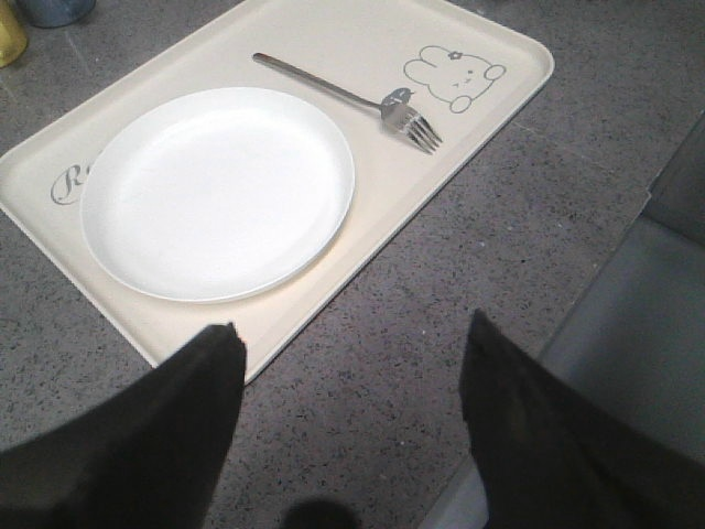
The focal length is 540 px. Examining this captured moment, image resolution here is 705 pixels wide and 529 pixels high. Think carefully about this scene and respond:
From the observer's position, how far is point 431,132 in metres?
0.41

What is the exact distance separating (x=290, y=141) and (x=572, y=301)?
224mm

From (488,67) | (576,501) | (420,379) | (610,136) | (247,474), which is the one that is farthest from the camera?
(488,67)

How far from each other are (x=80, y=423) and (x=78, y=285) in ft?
0.97

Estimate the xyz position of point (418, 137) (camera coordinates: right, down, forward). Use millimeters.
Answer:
(48, -77, 402)

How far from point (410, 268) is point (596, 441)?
0.889 ft

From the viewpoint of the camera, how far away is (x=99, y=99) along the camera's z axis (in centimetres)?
43.8

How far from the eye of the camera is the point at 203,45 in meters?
0.48

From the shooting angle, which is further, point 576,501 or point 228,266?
point 228,266

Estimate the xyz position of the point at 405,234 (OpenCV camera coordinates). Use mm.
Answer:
(35, -4, 360)

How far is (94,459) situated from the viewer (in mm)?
67

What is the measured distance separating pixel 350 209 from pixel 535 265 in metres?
0.13

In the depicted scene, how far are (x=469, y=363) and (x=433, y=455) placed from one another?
0.19 metres

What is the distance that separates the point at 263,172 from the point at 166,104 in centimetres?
9.6

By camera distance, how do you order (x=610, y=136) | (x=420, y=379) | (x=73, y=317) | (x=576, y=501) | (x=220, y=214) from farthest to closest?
(x=610, y=136), (x=220, y=214), (x=73, y=317), (x=420, y=379), (x=576, y=501)

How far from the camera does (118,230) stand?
36.6cm

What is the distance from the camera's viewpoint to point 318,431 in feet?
0.96

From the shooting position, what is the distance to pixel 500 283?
1.104 feet

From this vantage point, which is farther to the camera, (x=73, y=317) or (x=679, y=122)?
(x=679, y=122)

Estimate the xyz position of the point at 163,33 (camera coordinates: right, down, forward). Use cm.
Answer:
(-17.4, -18.9, 49.8)

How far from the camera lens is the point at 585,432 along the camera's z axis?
0.08 metres

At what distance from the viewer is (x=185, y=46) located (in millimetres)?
471

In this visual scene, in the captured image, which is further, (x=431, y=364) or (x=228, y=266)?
(x=228, y=266)
